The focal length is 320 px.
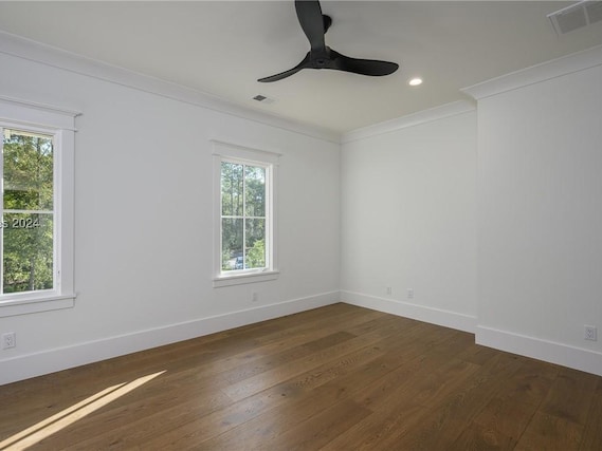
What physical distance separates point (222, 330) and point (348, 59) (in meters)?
3.10

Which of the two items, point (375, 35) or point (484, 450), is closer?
point (484, 450)

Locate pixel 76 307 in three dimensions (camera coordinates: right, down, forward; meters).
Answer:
(-1.98, 0.73, 2.83)

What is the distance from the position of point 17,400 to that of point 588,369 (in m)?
4.54

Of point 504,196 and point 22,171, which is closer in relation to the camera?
point 22,171

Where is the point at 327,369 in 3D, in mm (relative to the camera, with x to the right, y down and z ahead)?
(231, 1267, 2859)

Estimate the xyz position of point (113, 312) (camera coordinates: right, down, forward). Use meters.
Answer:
(-1.77, 0.82, 3.03)

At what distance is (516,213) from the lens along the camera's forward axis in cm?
327

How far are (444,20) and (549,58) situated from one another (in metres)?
1.28

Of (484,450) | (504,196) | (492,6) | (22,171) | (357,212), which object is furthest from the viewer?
(357,212)

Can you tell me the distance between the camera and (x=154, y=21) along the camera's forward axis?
7.70 ft

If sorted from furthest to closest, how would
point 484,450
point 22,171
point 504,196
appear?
point 504,196, point 22,171, point 484,450

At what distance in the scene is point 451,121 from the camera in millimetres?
4025

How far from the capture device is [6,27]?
2.39 m

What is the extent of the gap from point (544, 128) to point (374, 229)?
235 cm

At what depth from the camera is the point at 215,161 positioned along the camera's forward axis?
3.78 meters

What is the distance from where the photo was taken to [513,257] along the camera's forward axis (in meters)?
3.29

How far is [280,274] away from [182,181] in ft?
5.91

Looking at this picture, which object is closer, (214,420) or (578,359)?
(214,420)

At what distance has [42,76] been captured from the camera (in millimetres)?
2692

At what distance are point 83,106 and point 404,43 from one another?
2843mm

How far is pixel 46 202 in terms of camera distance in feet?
9.06

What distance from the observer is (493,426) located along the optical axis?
2093 millimetres
